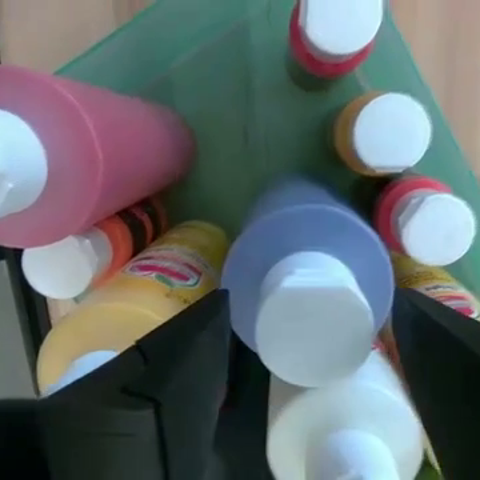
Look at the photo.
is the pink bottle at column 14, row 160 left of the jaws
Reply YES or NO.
YES
